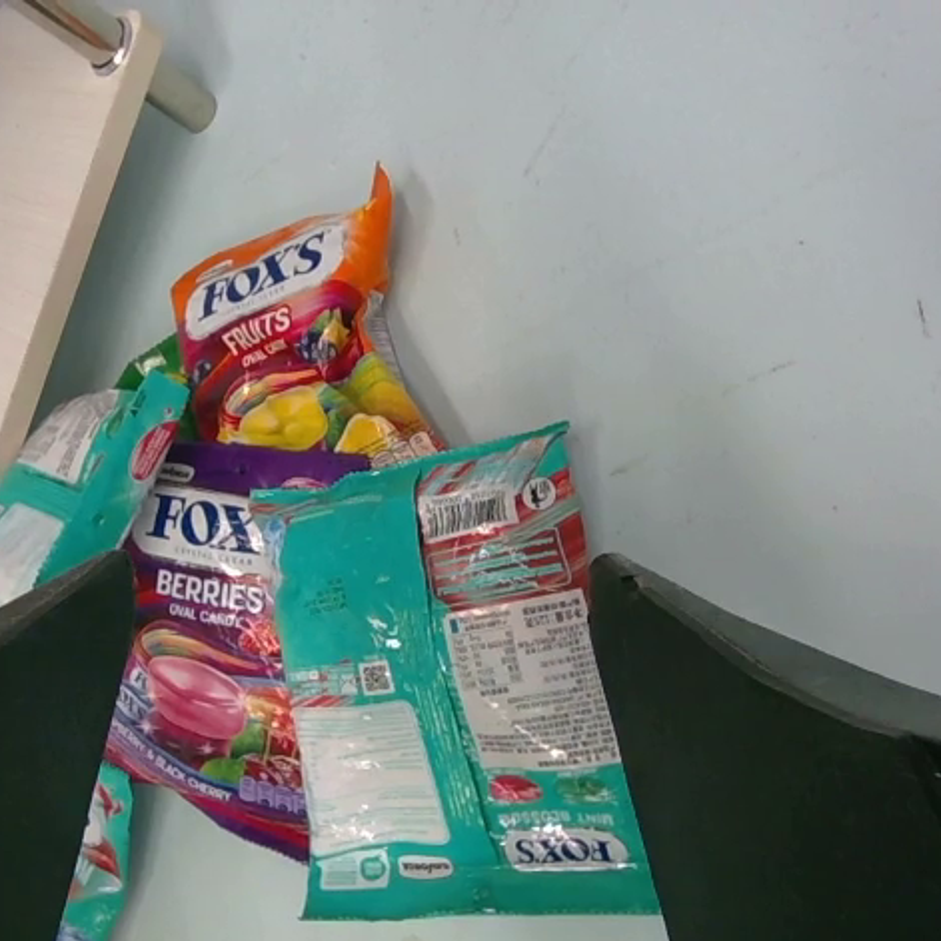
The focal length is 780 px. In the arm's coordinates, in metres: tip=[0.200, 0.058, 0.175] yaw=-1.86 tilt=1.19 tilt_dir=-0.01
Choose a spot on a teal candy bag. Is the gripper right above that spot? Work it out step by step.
Teal candy bag: at (464, 780)
Spot straight below the gripper: (622, 607)
Error right in the picture ≈ -0.053 m
Error up in the picture ≈ -0.061 m
Picture right, in the arm's axes = (cos(yaw), sin(yaw)) = (cos(-1.86), sin(-1.86)) = (-0.285, -0.958)
Picture up, in the arm's axes = (-sin(yaw), cos(yaw)) = (0.958, -0.285)
Move = error right × picture right + error up × picture up = -0.053 × (-0.285, -0.958) + (-0.061) × (0.958, -0.285) = (-0.043, 0.068) m
Goal = tip + move = (0.200, 0.058) + (-0.043, 0.068) = (0.157, 0.126) m
Length of the move = √((-0.043)² + 0.068²) = 0.080 m
Lined up (within 0.02 m)? 0.080 ≥ 0.02, so no
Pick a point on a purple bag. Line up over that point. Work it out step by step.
Purple bag: at (202, 728)
Spot straight below the gripper: (622, 607)
Error right in the picture ≈ -0.173 m
Error up in the picture ≈ -0.047 m
Picture right, in the arm's axes = (cos(yaw), sin(yaw)) = (cos(-1.86), sin(-1.86)) = (-0.285, -0.958)
Picture up, in the arm's axes = (-sin(yaw), cos(yaw)) = (0.958, -0.285)
Move = error right × picture right + error up × picture up = -0.173 × (-0.285, -0.958) + (-0.047) × (0.958, -0.285) = (0.004, 0.179) m
Goal = tip + move = (0.200, 0.058) + (0.004, 0.179) = (0.204, 0.237) m
Length of the move = √(0.004² + 0.179²) = 0.179 m
Lined up already (within 0.02 m)? 0.179 ≥ 0.02, so no
